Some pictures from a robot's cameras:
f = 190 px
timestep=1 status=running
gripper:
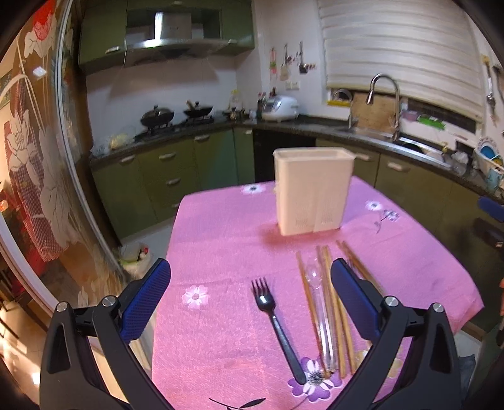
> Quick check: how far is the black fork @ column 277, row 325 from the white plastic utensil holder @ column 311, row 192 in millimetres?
222 mm
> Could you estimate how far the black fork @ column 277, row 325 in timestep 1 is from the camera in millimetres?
218 mm
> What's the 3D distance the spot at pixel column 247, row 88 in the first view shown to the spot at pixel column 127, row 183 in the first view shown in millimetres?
1618 mm
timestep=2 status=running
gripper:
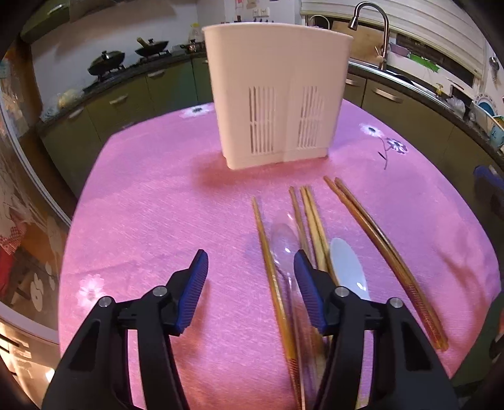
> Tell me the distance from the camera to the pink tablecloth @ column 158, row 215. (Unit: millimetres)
184 mm
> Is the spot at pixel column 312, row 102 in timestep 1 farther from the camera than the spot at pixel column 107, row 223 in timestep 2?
yes
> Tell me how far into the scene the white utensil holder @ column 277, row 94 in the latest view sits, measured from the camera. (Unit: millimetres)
158 mm
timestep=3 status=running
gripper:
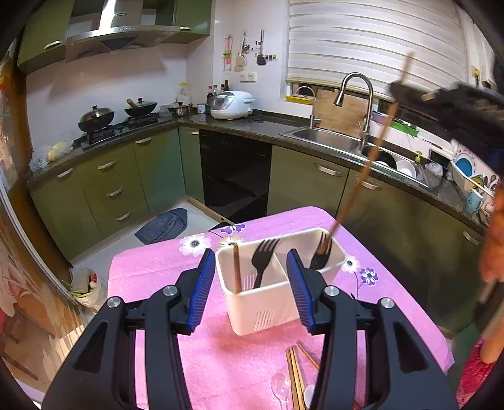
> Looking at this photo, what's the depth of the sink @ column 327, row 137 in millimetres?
1016 mm
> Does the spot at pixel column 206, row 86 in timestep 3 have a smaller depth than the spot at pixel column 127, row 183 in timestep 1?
no
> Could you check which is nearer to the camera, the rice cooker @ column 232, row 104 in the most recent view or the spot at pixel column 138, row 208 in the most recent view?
the rice cooker @ column 232, row 104 in the most recent view
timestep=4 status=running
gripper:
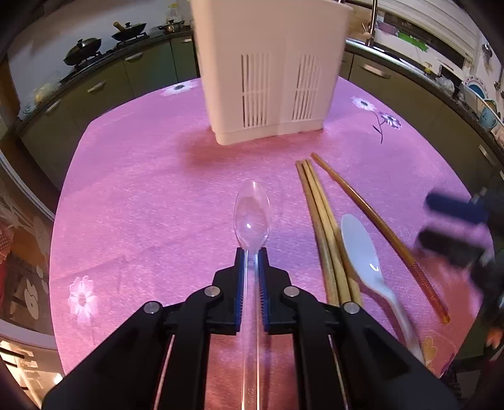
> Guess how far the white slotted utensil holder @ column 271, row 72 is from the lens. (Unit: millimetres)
138 mm
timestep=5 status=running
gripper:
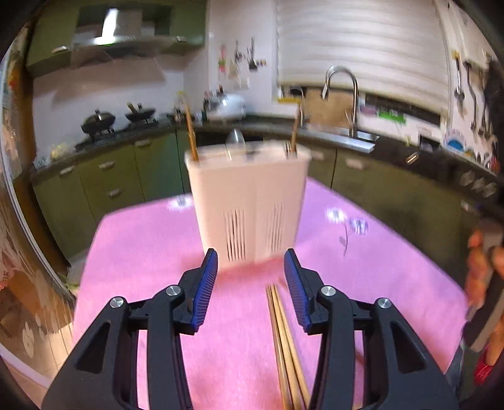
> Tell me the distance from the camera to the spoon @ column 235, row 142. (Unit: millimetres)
251 mm
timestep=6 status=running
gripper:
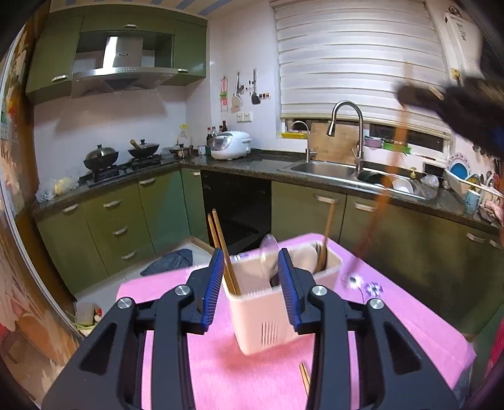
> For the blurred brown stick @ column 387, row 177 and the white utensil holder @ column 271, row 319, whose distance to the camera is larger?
the blurred brown stick
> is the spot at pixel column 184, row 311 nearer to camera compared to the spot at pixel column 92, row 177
yes
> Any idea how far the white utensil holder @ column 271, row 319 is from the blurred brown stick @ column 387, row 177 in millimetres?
1064 mm
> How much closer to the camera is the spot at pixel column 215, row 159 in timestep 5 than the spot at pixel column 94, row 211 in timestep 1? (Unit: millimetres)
813 mm
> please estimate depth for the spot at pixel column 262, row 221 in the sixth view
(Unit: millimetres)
1153 mm
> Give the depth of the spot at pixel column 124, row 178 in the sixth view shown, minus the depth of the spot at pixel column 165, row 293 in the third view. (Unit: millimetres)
1077 mm
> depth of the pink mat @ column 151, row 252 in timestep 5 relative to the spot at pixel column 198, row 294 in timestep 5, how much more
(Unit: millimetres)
215 mm
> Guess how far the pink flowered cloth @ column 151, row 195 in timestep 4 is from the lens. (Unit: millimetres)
163 mm
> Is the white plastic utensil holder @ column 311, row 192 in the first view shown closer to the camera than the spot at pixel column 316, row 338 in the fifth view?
no
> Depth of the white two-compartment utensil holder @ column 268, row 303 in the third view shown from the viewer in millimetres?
196 mm
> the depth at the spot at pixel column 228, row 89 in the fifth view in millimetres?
1615 mm
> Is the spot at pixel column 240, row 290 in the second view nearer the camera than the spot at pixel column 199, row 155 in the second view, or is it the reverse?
the spot at pixel column 240, row 290 in the second view
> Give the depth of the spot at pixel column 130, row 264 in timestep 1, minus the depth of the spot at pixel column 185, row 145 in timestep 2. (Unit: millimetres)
748 mm
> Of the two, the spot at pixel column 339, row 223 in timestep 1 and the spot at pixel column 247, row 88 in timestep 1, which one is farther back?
the spot at pixel column 247, row 88 in timestep 1
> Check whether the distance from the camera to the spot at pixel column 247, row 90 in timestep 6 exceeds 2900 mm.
no
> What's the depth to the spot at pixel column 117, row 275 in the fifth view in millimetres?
241 mm
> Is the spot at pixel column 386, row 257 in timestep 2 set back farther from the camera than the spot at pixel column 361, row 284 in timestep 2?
yes
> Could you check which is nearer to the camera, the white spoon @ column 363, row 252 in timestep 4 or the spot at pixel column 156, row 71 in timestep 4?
the white spoon @ column 363, row 252 in timestep 4
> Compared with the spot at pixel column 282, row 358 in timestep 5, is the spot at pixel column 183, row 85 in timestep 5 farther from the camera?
yes
